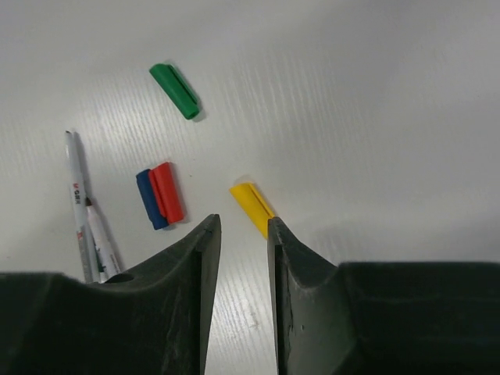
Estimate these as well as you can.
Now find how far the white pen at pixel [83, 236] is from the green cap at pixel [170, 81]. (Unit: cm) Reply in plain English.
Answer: About 13.1 cm.
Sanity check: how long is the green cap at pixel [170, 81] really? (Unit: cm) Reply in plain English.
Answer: Around 4.2 cm, longest side.
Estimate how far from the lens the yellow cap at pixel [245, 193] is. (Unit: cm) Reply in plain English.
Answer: The camera is 19.8 cm from the yellow cap at pixel [245, 193].
